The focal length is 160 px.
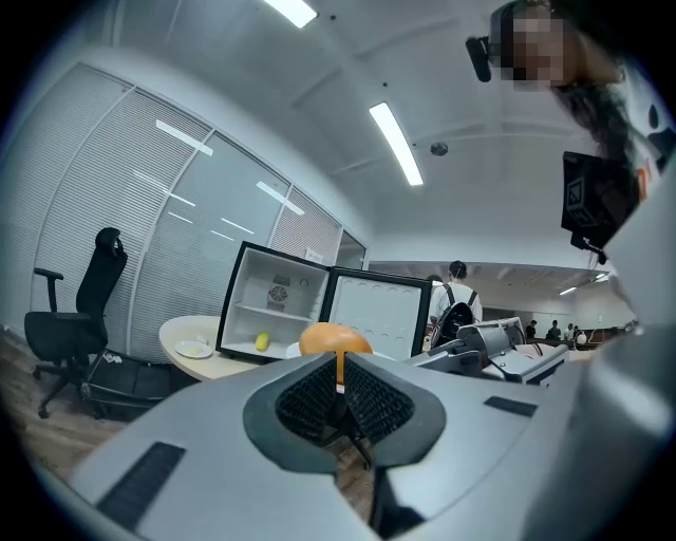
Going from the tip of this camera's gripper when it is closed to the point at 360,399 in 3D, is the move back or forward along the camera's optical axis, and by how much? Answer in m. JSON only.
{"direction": "back", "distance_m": 0.027}

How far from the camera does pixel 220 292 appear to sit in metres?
1.305

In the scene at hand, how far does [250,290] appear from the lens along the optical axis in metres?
0.741

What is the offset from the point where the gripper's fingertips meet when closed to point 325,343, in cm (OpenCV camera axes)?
(-2.4, 2.8, 6.0)

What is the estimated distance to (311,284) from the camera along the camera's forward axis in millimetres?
860

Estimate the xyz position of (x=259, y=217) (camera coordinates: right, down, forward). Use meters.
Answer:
(-0.859, -0.584, 1.548)

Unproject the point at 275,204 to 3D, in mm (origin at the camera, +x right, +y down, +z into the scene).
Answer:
(-743, -775, 1680)

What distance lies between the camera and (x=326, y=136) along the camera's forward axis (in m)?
2.062

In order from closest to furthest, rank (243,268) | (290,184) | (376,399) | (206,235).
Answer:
(376,399)
(243,268)
(206,235)
(290,184)

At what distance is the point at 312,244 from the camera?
215.1 centimetres

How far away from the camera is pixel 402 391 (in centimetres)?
5.7

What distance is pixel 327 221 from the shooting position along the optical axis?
2363mm

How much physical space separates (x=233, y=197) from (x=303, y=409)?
1.806 m

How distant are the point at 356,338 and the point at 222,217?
1.665m

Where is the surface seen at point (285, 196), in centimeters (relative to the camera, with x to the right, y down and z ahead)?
(-65.7, -92.1, 177.5)

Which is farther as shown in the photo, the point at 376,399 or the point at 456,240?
the point at 456,240

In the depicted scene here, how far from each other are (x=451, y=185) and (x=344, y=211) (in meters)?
2.006

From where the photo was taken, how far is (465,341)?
0.152m

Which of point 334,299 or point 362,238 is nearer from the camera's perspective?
point 334,299

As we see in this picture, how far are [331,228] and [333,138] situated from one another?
1.460m

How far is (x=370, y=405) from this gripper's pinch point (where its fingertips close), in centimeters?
4.3

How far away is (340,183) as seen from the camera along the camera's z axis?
2.504 metres

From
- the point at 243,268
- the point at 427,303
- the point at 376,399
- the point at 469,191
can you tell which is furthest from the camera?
the point at 469,191

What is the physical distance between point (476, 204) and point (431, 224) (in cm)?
93.0

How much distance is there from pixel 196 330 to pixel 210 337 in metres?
0.108

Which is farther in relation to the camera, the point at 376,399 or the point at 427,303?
the point at 427,303

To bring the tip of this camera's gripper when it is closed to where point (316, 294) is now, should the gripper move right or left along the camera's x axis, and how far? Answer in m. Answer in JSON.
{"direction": "left", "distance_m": 0.122}
